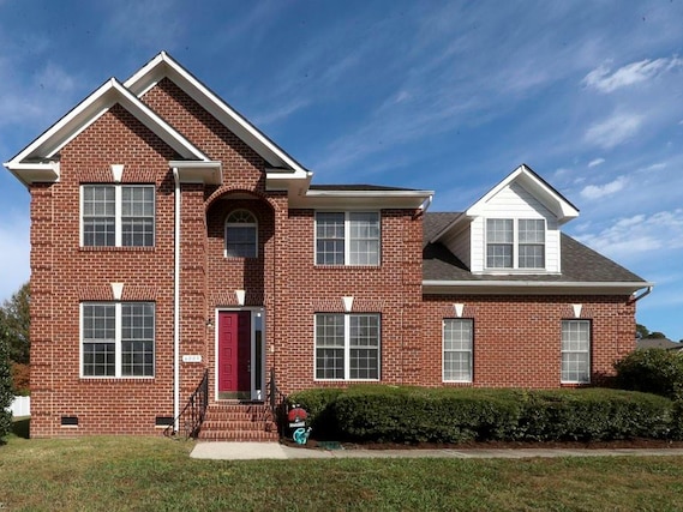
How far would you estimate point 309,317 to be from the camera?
52.1ft

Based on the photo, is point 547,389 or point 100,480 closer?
point 100,480

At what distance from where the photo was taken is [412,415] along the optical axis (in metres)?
12.7

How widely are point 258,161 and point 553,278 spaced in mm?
8956

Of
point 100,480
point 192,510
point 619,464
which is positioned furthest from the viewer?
point 619,464

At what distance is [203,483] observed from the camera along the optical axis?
8906 mm

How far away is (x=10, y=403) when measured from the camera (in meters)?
12.9

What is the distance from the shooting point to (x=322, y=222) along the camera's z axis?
16223mm

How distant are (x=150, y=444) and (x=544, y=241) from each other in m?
12.0

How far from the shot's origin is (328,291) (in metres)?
16.0

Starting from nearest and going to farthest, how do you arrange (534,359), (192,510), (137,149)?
(192,510), (137,149), (534,359)

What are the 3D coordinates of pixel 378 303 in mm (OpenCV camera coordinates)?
(1011, 1303, 15993)

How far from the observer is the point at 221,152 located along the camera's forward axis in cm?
1506

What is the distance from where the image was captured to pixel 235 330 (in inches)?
615

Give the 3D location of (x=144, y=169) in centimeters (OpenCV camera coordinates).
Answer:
(-468, -206, 1405)

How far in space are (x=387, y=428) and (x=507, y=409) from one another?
273 centimetres

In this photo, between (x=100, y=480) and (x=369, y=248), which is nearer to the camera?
(x=100, y=480)

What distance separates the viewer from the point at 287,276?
52.0ft

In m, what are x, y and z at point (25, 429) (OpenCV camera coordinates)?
(-8.10, 4.47, 15.19)

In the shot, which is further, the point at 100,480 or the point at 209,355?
the point at 209,355

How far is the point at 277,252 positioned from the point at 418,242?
154 inches

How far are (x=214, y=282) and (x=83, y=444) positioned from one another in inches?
200

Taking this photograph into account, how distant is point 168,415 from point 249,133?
710 cm
